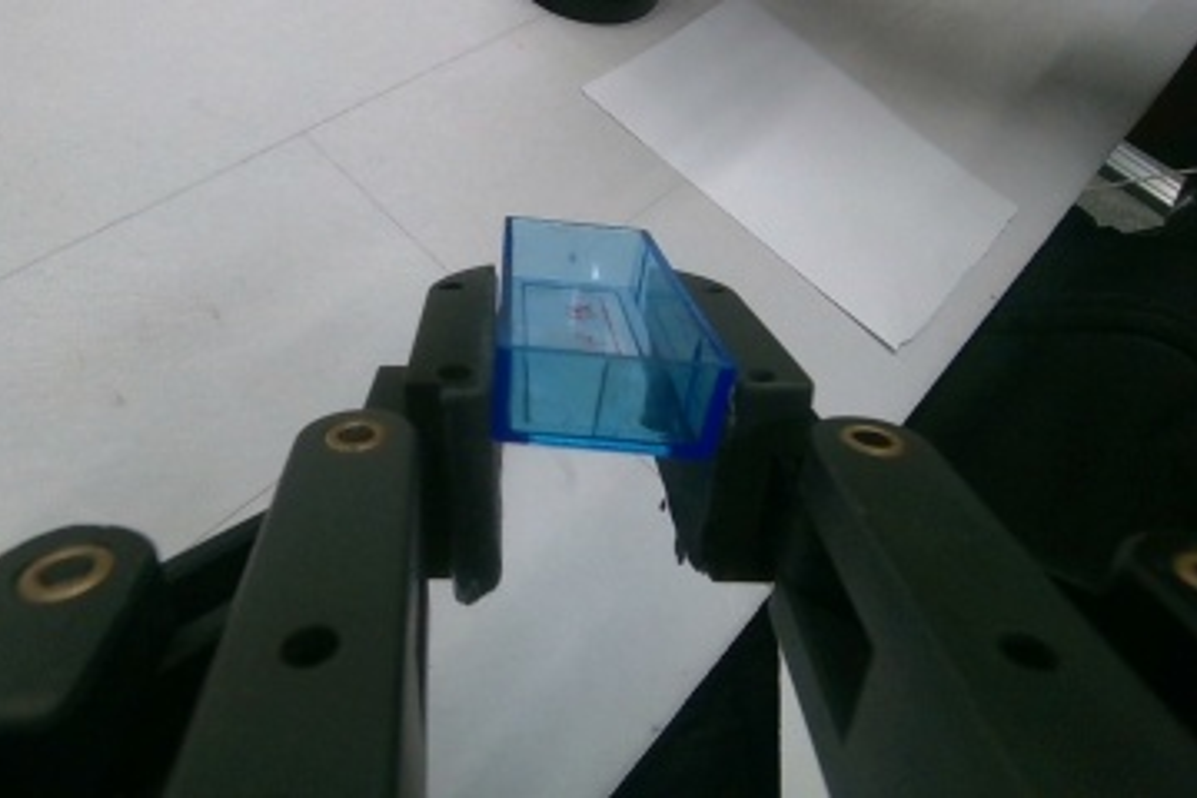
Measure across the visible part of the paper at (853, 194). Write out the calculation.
True size ≈ 14.4 cm
Edges: (669, 41), (955, 279)
Size in the image = √((955 - 669)² + (279 - 41)²) = 372 px
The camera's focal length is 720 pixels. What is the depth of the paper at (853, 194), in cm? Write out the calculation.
Distance = focal length × true size / size in the image = 720 × 14.4 / 372 = 27.9 cm
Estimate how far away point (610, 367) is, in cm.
9.0
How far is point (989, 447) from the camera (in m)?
0.234
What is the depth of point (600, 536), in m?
0.189
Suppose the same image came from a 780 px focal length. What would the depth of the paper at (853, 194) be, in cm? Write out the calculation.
Distance = focal length × true size / size in the image = 780 × 14.4 / 372 = 30.2 cm
